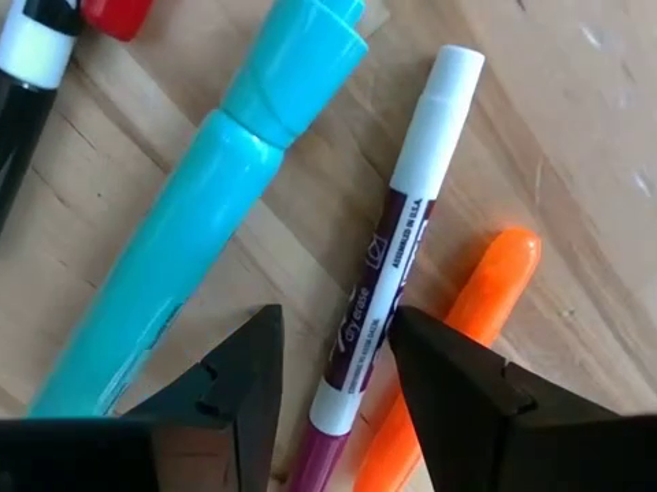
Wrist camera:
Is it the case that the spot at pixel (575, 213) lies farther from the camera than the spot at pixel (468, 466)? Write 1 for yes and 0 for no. 1
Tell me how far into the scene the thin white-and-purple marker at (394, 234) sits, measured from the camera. Estimated at 8.6 centimetres.
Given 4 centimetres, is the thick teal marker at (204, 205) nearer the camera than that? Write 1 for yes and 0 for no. 0
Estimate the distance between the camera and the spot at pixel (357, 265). I'd say 9.2 centimetres.
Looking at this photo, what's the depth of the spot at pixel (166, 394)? 6.3 centimetres, roughly.
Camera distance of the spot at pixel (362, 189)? The camera is 8.6 centimetres from the spot at pixel (362, 189).
